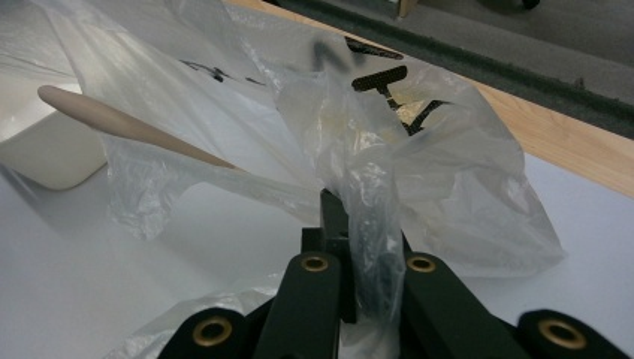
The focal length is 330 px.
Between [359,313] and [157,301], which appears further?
[157,301]

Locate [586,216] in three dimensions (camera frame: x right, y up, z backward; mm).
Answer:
(254, -35, -303)

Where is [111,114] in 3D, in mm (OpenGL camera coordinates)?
(-118, 37, -186)

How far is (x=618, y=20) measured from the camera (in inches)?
52.97

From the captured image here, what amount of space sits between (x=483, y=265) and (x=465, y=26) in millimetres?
1450

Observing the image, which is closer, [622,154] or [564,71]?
[622,154]

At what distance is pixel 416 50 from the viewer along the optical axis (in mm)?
1374

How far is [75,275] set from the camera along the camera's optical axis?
1.022 feet

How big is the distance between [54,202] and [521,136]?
0.535 meters

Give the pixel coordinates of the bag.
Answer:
[367,186]

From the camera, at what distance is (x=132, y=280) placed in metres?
0.305

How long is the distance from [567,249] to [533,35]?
141.6cm

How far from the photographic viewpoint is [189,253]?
31.4 centimetres

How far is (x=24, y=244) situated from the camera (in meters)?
0.334

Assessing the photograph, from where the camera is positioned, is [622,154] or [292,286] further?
[622,154]

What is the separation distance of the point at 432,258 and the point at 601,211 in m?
0.334

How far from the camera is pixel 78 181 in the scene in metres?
0.364

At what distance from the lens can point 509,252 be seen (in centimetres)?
27.4
